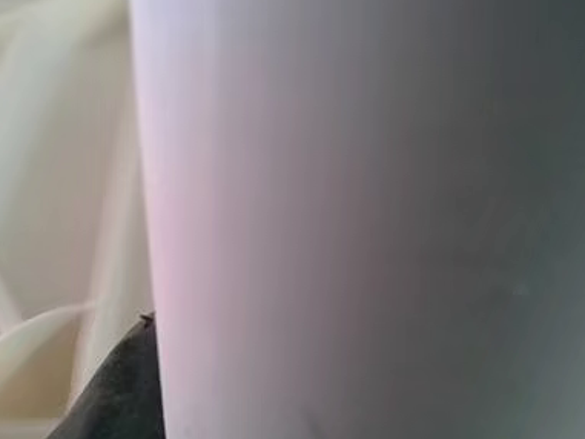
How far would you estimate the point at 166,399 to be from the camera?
0.058 metres

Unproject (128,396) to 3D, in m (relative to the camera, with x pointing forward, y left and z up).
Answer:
(0.062, 0.017, -0.018)

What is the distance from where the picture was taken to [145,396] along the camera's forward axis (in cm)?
6.2

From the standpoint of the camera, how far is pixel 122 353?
6.9 cm

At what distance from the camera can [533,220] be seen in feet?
0.158

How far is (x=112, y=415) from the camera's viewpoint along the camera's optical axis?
0.196 feet

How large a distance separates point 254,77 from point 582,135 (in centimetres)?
2.4

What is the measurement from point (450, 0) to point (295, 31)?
0.035 ft

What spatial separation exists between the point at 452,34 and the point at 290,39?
0.44 inches

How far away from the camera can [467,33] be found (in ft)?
0.140

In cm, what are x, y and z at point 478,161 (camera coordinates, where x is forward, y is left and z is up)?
(4.7, -1.4, 0.4)

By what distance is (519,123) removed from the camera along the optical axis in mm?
45

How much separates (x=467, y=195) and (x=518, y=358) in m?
0.016

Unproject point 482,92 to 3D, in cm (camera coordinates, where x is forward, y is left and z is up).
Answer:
(4.5, -1.3, 0.9)

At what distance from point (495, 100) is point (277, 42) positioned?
0.016 metres

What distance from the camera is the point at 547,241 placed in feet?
0.161

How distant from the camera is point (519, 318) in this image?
52 mm
